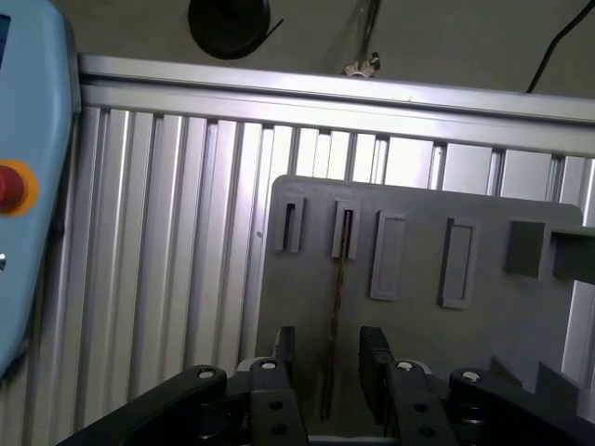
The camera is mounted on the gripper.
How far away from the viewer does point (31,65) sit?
Close to 23.0 cm.
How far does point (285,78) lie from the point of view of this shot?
About 25.5 cm.
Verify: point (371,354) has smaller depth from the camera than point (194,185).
yes
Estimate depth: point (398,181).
The depth is 25.1 cm.
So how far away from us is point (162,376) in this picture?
Maybe 26.4 cm.
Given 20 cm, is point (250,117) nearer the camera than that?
no
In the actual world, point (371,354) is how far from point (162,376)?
Approximately 19.5 cm.
